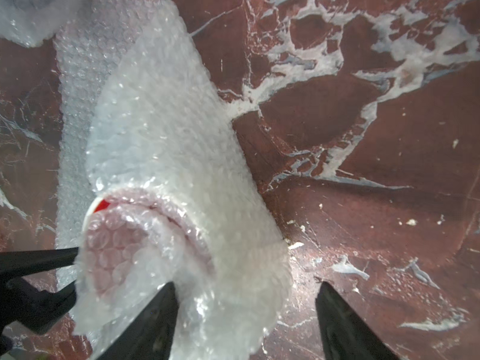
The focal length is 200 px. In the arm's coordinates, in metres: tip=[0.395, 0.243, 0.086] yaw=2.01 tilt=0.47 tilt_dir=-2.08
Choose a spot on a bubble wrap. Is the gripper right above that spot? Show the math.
Bubble wrap: at (26, 21)
Going straight down, the gripper lands at: (271, 240)
Offset right in the image ~ -0.182 m
Offset up in the image ~ 0.154 m
Image right, in the arm's axes = (cos(yaw), sin(yaw)) = (cos(2.01), sin(2.01)) = (-0.425, 0.905)
Image up, in the arm's axes = (-sin(yaw), cos(yaw)) = (-0.905, -0.425)
Move = offset right * image right + offset up * image up = -0.182 * (-0.425, 0.905) + 0.154 * (-0.905, -0.425) = (-0.062, -0.230) m
New position = tip + move = (0.395, 0.243) + (-0.062, -0.230) = (0.333, 0.013) m
Length of the move = sqrt((-0.062)**2 + (-0.230)**2) = 0.238 m
Lined up (within 0.02 m)? 0.238 >= 0.02, so no
